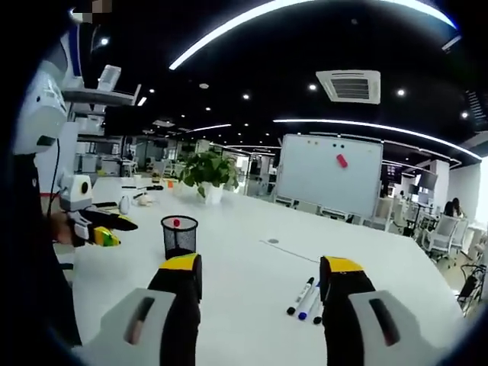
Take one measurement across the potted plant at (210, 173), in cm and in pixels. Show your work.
Physical size ≈ 22.9 cm
Edge pixels: (197, 190), (224, 157)
Size in pixels = √((224 - 197)² + (190 - 157)²) = 43 px
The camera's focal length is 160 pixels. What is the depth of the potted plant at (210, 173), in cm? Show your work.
Depth = focal length × physical size / size in pixels = 160 × 22.9 / 43 = 85.2 cm
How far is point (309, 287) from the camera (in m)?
0.288
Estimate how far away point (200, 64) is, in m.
2.122
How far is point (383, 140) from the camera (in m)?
3.735
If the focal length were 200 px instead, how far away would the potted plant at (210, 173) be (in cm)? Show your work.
Depth = focal length × physical size / size in pixels = 200 × 22.9 / 43 = 106.5 cm
